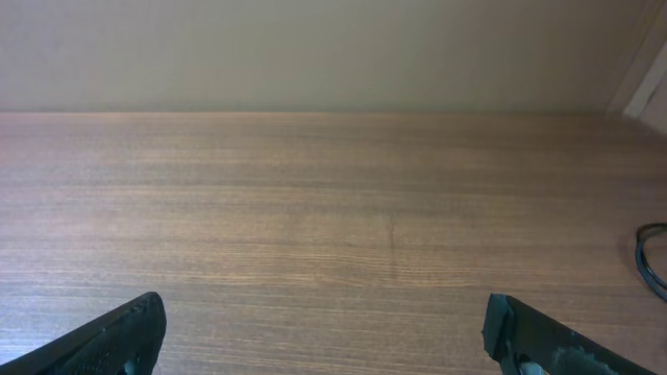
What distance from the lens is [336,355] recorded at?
0.250 meters

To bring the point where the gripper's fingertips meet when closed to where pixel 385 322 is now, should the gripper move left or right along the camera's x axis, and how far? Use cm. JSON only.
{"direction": "right", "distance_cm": 4.4}

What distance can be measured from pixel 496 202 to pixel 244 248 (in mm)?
292

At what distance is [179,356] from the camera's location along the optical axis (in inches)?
9.79

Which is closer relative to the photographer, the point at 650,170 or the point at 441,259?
the point at 441,259

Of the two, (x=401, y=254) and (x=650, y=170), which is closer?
(x=401, y=254)

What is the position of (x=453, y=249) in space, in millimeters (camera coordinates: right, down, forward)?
(123, 63, 337)

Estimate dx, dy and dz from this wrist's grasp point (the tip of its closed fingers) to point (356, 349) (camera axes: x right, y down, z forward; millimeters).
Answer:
(20, 88, 159)

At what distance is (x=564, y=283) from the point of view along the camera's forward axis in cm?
30.2

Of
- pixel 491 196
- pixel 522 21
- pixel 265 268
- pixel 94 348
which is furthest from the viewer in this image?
pixel 522 21

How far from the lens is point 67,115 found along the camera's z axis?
60.4 cm

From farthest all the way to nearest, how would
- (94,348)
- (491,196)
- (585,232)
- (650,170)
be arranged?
(650,170), (491,196), (585,232), (94,348)

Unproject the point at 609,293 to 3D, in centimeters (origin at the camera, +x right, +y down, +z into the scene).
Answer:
(24.5, 9.4, 29.4)

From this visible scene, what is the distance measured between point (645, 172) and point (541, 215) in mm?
206

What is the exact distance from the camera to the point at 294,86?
23.94 inches

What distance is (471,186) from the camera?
42.3 cm

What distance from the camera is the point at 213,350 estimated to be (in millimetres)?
253

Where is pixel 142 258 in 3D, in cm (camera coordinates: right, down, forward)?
(-18.3, 7.1, 32.6)

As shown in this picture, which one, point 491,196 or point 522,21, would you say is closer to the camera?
point 491,196

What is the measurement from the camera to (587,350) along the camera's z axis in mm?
63

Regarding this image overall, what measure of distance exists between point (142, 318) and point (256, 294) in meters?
0.220

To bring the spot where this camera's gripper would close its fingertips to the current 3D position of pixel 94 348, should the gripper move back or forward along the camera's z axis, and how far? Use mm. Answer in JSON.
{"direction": "back", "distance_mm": 28}

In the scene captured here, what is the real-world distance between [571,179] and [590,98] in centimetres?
28.0

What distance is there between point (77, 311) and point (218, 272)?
115 mm

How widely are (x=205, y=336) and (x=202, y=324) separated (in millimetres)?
12

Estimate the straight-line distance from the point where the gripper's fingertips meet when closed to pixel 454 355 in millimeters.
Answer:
202

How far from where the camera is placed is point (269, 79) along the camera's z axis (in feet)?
1.970
